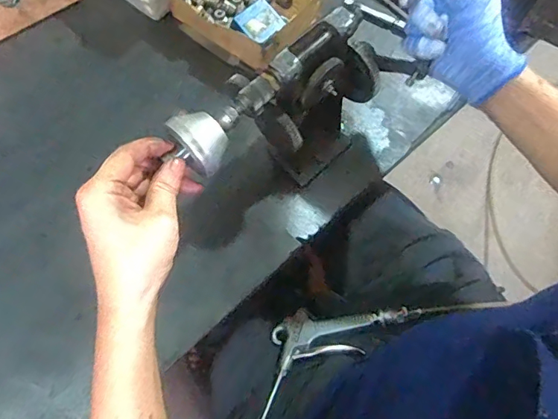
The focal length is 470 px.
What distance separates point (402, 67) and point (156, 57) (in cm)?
31.4

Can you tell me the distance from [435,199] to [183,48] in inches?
31.36

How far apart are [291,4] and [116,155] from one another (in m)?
0.398

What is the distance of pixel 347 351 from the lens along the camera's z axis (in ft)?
1.826

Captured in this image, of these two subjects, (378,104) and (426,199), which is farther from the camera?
(426,199)

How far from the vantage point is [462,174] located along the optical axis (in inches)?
48.08

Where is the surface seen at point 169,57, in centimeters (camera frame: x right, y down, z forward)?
(-14.2, -19.6, 58.4)

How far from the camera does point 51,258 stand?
0.478 metres

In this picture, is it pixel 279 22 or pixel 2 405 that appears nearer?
pixel 2 405

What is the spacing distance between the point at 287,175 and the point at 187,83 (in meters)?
0.181

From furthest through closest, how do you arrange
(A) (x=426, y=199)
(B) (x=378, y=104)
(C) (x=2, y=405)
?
(A) (x=426, y=199) > (B) (x=378, y=104) > (C) (x=2, y=405)

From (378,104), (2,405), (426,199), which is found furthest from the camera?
(426,199)

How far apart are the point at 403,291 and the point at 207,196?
0.276 meters

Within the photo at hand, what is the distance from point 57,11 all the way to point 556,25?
641mm

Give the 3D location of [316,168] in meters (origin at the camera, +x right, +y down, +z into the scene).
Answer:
(0.042, -0.046, 0.522)

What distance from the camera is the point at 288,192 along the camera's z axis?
1.691 feet

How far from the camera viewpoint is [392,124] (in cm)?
55.7

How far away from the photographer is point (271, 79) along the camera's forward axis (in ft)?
1.210

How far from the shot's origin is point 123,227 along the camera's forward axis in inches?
11.78

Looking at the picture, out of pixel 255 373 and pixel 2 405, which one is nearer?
pixel 2 405

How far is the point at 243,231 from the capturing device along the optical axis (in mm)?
497

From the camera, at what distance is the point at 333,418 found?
51.3 cm

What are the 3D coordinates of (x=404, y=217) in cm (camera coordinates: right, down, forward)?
(16.7, 0.9, 63.1)
